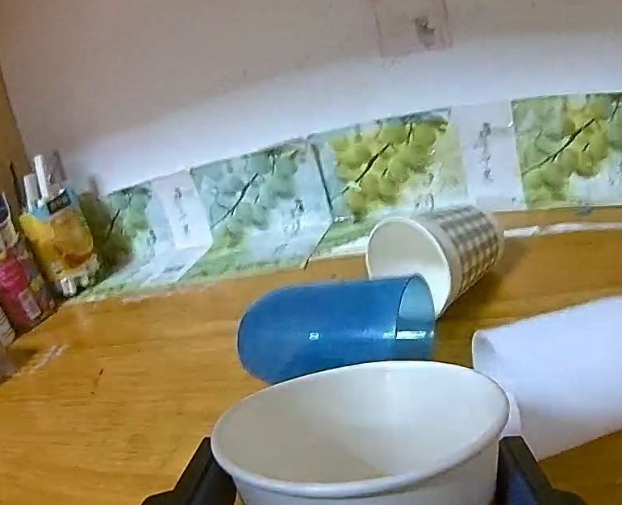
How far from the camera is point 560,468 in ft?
0.601

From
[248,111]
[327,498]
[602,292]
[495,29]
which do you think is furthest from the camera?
[248,111]

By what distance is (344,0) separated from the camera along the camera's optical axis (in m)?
0.449

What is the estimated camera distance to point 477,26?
1.392 ft

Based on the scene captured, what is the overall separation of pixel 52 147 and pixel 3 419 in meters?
0.396

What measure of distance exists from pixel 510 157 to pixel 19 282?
0.575m

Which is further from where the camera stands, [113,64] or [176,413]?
[113,64]

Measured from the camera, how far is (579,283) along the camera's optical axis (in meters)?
0.313

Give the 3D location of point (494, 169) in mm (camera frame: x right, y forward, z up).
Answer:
(185, 479, 89)

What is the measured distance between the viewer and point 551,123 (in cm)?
44.1

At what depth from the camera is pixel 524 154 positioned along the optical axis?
464mm

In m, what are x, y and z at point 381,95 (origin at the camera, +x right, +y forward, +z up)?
(0.068, 0.481, 0.159)

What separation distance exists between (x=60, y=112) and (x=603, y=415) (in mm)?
671

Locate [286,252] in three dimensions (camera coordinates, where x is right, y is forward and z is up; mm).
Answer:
(-24, 504, 0)

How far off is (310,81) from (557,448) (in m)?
0.425

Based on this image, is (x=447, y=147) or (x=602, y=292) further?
(x=447, y=147)

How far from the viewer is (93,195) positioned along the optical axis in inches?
24.82

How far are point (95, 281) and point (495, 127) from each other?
1.686 ft

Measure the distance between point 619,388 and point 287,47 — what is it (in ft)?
1.449

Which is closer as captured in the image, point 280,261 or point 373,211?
point 280,261

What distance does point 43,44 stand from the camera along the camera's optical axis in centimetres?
55.3

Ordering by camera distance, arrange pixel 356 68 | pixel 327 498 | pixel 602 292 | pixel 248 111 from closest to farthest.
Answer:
pixel 327 498, pixel 602 292, pixel 356 68, pixel 248 111

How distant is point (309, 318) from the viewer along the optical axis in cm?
26.1
